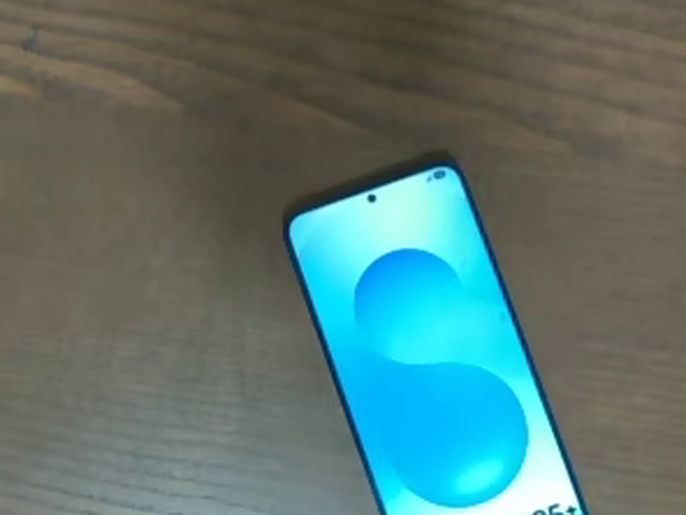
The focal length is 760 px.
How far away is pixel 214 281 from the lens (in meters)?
0.30

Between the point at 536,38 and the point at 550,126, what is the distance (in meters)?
0.04

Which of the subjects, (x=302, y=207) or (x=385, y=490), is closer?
(x=385, y=490)

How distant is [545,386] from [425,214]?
0.08 m

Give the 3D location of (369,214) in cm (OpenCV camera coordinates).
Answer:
(1.0, -1.6, 29.9)

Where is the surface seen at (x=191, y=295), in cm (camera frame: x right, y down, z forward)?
(-6.1, 1.5, 29.8)

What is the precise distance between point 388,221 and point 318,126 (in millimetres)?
50

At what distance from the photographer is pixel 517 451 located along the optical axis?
28.9 centimetres

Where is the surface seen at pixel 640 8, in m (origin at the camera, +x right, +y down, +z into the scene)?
(0.123, -0.104, 0.329)

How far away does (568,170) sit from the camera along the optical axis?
1.040 ft

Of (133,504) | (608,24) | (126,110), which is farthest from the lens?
(608,24)

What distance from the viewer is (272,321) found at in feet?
0.98

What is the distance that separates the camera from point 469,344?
0.964 feet

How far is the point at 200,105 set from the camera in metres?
0.31

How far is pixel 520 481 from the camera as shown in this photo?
28.9 centimetres

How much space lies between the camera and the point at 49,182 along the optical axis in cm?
30.0

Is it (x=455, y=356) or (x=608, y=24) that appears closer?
(x=455, y=356)

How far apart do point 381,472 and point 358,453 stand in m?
0.01

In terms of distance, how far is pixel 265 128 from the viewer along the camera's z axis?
1.017 feet

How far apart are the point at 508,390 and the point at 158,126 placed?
174mm

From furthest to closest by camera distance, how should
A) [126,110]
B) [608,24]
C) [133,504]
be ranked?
[608,24]
[126,110]
[133,504]

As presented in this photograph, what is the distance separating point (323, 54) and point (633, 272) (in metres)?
0.15

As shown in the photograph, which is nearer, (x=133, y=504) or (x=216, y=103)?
(x=133, y=504)
